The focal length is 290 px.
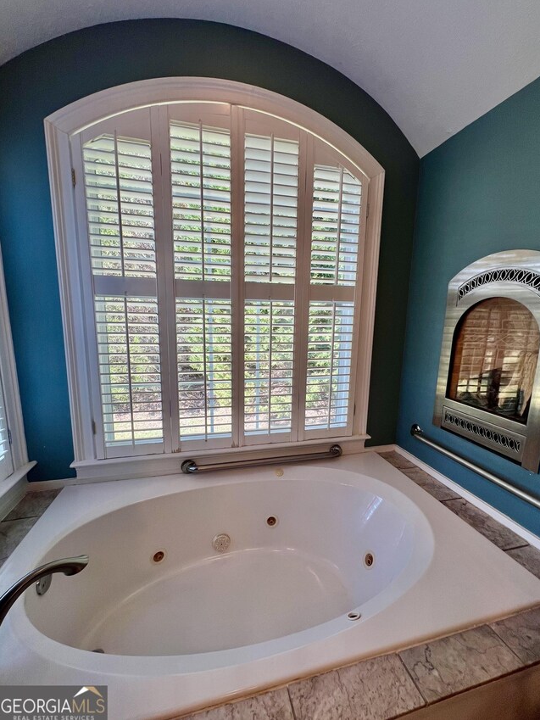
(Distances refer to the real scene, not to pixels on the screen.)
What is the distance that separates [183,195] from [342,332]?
1.09 meters

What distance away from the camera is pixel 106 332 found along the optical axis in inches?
56.0

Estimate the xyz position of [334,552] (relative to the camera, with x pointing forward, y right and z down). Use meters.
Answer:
(1.61, 0.35, 1.05)

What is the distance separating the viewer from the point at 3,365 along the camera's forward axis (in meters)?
1.34

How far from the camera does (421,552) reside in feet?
3.79

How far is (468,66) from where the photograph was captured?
1.22 metres

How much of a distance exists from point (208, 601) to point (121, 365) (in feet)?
3.94

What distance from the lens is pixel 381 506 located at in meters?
1.48

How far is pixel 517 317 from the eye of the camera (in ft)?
4.13

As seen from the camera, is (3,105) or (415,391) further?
(415,391)

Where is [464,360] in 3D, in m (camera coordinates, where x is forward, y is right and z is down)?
(1.54, 1.02, 0.00)

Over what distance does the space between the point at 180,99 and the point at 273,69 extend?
1.61ft

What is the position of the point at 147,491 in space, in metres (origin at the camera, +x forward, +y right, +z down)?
(1.49, -0.62, 0.66)

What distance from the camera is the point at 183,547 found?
154 centimetres

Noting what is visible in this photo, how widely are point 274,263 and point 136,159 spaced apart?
77 cm

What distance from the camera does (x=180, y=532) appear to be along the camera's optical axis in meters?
1.52

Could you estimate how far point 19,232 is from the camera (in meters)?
1.32

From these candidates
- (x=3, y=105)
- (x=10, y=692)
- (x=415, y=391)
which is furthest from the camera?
(x=415, y=391)

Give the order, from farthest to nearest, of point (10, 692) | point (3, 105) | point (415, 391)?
point (415, 391) > point (3, 105) > point (10, 692)

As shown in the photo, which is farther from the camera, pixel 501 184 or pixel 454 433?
pixel 454 433

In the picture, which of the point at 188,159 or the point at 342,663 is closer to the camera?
the point at 342,663

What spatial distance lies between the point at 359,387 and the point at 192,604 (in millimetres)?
1422

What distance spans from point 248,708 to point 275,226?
171 cm
